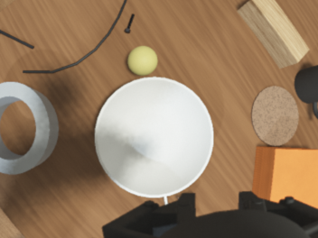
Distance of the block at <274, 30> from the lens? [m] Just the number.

0.327

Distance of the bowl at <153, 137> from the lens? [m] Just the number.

0.333

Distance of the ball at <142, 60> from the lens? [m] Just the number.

0.297

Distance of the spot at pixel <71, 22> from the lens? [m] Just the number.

0.319

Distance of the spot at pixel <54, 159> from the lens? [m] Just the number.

0.311

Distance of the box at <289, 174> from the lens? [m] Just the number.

0.318

